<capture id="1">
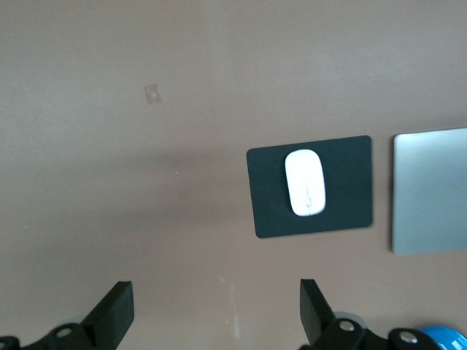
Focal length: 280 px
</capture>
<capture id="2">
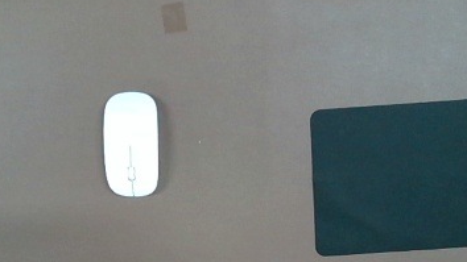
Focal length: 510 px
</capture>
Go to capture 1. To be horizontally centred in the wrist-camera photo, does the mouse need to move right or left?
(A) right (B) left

B

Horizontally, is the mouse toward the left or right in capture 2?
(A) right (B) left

B

